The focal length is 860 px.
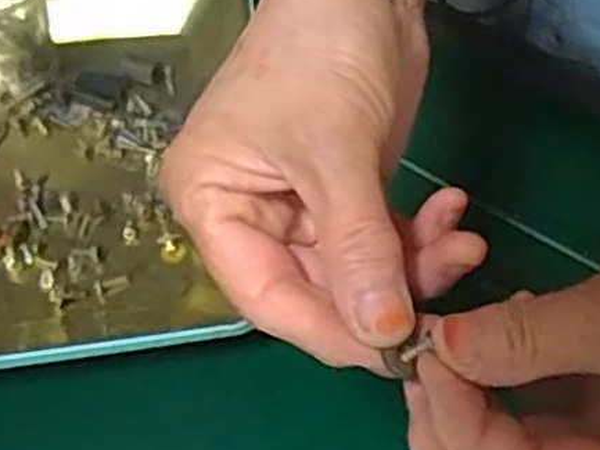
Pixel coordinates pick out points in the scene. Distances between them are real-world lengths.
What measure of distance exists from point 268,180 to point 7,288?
0.255 metres

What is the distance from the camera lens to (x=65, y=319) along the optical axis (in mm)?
445

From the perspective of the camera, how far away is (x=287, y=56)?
0.248 metres

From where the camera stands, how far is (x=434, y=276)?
0.253 m

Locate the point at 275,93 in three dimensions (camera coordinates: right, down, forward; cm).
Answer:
(-0.7, -3.8, 24.7)

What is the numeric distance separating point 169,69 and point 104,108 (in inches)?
1.80

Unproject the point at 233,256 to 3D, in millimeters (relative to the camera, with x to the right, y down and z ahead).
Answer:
(-19, 9, 257)

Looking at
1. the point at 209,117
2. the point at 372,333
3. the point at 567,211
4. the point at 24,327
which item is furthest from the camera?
the point at 567,211

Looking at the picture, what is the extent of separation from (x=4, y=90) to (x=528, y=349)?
41.8 centimetres

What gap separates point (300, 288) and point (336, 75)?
0.063 metres

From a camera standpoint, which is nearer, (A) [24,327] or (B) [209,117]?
(B) [209,117]

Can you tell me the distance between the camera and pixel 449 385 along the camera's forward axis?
22.9 centimetres

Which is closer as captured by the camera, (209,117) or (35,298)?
(209,117)

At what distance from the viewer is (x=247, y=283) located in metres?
0.256

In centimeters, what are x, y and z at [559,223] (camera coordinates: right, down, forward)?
(16.1, 0.0, 52.1)

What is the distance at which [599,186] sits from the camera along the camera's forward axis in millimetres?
527

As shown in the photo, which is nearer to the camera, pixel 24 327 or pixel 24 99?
pixel 24 327

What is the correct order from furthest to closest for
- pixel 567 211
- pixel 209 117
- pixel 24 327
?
1. pixel 567 211
2. pixel 24 327
3. pixel 209 117

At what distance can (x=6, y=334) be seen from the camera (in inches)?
17.67

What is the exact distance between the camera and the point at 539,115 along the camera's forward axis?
1.734 feet

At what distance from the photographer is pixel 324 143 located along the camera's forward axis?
23.7 centimetres

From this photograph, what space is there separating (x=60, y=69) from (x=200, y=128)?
32.9 cm

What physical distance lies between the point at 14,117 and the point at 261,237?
32.3 centimetres
